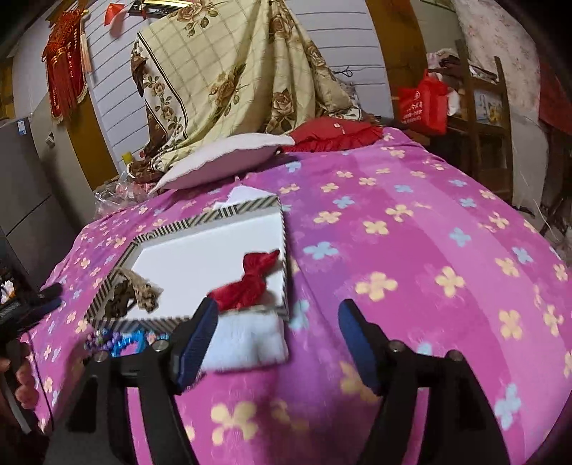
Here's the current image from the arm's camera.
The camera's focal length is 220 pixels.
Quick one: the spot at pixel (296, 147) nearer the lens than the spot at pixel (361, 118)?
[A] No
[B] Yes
B

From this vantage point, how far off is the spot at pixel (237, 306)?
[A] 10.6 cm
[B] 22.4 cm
B

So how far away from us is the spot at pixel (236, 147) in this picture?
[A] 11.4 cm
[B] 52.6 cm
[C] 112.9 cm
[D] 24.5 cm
B

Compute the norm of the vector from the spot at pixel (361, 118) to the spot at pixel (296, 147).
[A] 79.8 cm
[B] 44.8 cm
B

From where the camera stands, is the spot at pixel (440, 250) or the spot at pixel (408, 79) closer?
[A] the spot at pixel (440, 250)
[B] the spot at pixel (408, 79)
A

